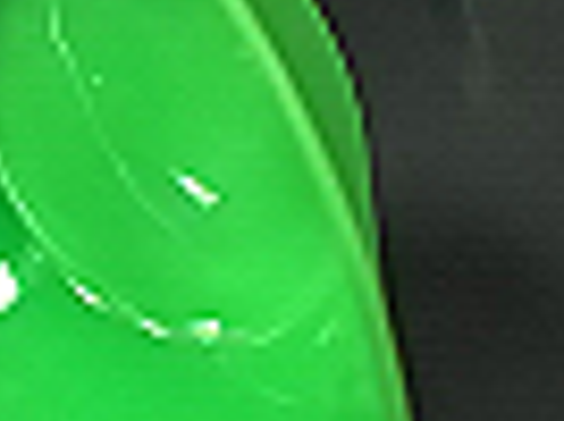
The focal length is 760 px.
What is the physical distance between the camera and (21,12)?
0.558 feet

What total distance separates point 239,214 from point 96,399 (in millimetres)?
62

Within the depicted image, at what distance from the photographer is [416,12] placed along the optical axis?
0.433 m

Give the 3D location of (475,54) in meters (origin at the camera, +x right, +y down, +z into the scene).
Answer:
(0.105, -0.086, 0.423)

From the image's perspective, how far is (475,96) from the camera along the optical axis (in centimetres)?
42.2

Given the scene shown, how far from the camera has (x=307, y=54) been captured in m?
0.116

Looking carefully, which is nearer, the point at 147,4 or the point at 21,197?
the point at 147,4

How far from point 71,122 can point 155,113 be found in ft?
0.082

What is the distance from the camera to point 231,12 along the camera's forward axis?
0.315ft

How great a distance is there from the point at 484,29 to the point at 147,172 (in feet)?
0.969

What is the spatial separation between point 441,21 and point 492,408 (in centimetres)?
21.2

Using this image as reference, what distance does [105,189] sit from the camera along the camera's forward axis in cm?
18.7

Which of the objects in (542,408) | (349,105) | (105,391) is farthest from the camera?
(542,408)

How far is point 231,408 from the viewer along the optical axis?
0.585ft

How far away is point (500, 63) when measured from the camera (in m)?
0.420

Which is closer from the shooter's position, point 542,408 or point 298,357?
point 298,357

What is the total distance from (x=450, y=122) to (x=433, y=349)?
12.4cm

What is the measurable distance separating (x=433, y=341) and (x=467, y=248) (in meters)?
0.053

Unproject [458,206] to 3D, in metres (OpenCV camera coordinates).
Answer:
(0.095, -0.003, 0.421)

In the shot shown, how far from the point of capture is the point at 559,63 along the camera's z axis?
0.413 meters

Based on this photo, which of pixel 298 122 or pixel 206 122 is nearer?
pixel 298 122

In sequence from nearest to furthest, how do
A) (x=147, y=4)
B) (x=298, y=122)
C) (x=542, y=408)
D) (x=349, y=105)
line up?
(x=298, y=122), (x=349, y=105), (x=147, y=4), (x=542, y=408)

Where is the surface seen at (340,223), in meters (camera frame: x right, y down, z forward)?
(0.007, 0.002, 0.100)
